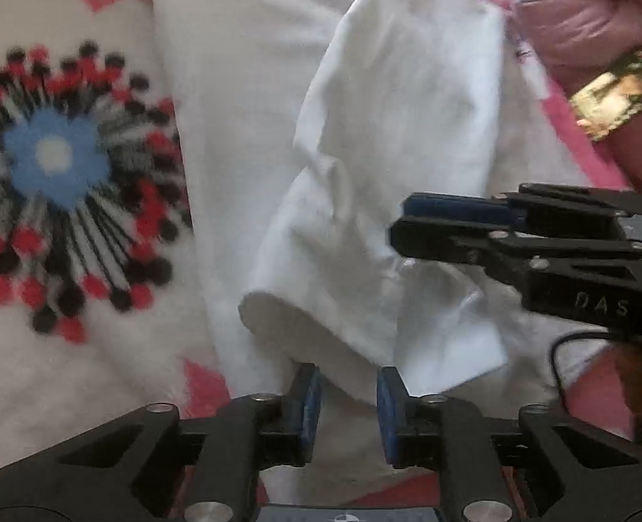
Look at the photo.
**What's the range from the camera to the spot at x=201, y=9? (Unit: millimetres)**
224

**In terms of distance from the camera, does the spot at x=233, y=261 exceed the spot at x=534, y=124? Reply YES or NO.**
NO

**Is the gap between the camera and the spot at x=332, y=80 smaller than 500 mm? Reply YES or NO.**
YES

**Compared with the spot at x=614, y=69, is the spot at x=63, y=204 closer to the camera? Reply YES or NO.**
YES

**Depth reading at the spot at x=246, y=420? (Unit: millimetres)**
90

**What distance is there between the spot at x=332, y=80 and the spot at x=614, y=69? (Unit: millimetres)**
456

